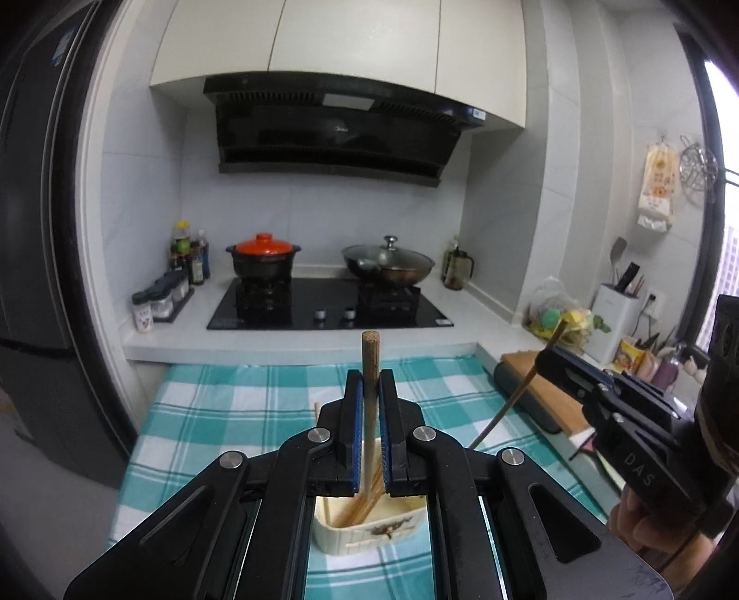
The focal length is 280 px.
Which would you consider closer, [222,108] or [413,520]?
[413,520]

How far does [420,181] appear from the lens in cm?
107.8

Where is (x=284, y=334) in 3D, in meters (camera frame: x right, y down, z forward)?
(-0.220, 0.077, 0.739)

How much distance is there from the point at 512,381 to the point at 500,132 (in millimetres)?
947

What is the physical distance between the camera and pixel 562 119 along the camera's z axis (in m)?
0.660

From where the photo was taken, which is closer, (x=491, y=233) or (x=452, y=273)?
(x=491, y=233)

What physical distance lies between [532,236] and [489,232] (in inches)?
9.79

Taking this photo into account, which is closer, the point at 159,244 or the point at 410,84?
the point at 410,84

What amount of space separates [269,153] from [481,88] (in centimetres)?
78.0

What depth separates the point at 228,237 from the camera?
3.477 feet

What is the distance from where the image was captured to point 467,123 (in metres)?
0.766

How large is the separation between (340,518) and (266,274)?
2.315 ft

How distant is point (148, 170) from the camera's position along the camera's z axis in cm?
62.1

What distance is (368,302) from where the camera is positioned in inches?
37.95

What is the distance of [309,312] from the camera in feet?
2.846

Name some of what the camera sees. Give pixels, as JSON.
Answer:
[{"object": "matt wooden chopstick", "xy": [370, 369]}]

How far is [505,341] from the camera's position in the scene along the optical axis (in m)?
0.822

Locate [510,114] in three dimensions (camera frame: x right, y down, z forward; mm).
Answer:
(501, -667, 738)
